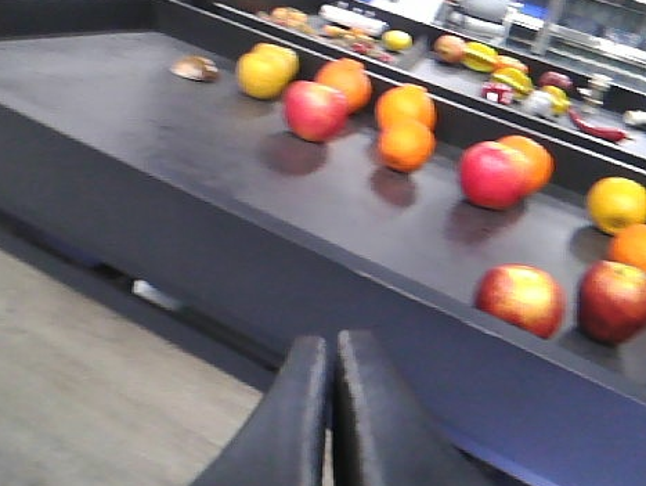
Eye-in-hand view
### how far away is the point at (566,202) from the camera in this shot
108.2 cm

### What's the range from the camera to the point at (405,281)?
56.5 cm

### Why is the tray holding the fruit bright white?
The tray holding the fruit is actually dark, not white.

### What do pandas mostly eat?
Bamboo.

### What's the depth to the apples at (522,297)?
59.2 cm

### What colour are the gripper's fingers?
Dark grey or black.

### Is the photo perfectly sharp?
No, it's somewhat blurry.

